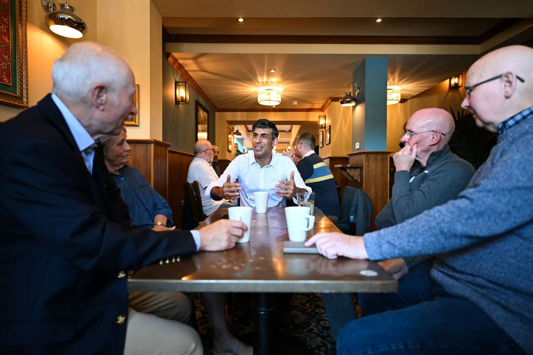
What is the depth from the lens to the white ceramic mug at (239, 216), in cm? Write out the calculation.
Edges: (240, 206), (240, 242)
Physical span parallel to the image plane: about 13.0 cm
Span in pixels = 242 - 206 = 36 px
Focal length: about 310 px
Distance = focal length * physical span / span in pixels = 310 * 13.0 / 36 = 111.9 cm
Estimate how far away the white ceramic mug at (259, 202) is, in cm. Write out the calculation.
Edges: (260, 191), (260, 213)
Physical span parallel to the image plane: about 12.9 cm
Span in pixels = 213 - 191 = 22 px
Distance = focal length * physical span / span in pixels = 310 * 12.9 / 22 = 181.8 cm
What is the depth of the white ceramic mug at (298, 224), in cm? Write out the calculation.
Edges: (299, 206), (299, 242)
Physical span parallel to the image plane: about 12.3 cm
Span in pixels = 242 - 206 = 36 px
Distance = focal length * physical span / span in pixels = 310 * 12.3 / 36 = 105.9 cm
